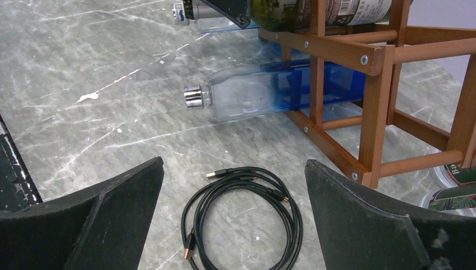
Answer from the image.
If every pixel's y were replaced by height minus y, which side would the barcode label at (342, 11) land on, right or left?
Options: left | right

right

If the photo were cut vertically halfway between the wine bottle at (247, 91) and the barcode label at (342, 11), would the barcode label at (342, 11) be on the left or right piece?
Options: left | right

right

